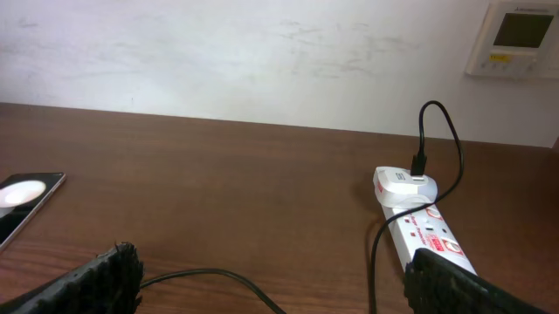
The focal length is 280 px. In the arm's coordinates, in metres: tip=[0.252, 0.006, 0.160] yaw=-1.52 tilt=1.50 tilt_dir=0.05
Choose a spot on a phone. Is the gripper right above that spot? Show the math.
Phone: pixel (28, 188)
Going straight down, the gripper lands: below the picture
Offset right in the picture ≈ -0.328 m
Offset up in the picture ≈ 0.240 m
Picture right, in the arm's axes = (cos(yaw), sin(yaw)) = (cos(-1.52), sin(-1.52)) = (0.051, -0.999)
Picture up, in the arm's axes = (-sin(yaw), cos(yaw)) = (0.999, 0.051)
Move = offset right × picture right + offset up × picture up = -0.328 × (0.051, -0.999) + 0.240 × (0.999, 0.051) = (0.223, 0.340) m
New position = tip + move = (0.252, 0.006) + (0.223, 0.340) = (0.475, 0.346) m
Length of the move = √(0.223² + 0.340²) = 0.407 m
Lined up (within 0.02 m)? 0.407 ≥ 0.02, so no
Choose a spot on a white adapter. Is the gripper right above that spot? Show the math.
White adapter: pixel (420, 230)
Going straight down, the gripper lands: below the picture
Offset right in the picture ≈ 0.168 m
Offset up in the picture ≈ 0.175 m
Picture right, in the arm's axes = (cos(yaw), sin(yaw)) = (cos(-1.52), sin(-1.52)) = (0.051, -0.999)
Picture up, in the arm's axes = (-sin(yaw), cos(yaw)) = (0.999, 0.051)
Move = offset right × picture right + offset up × picture up = 0.168 × (0.051, -0.999) + 0.175 × (0.999, 0.051) = (0.183, -0.159) m
New position = tip + move = (0.252, 0.006) + (0.183, -0.159) = (0.435, -0.153) m
Length of the move = √(0.183² + (-0.159)²) = 0.242 m
Lined up (within 0.02 m)? 0.242 ≥ 0.02, so no
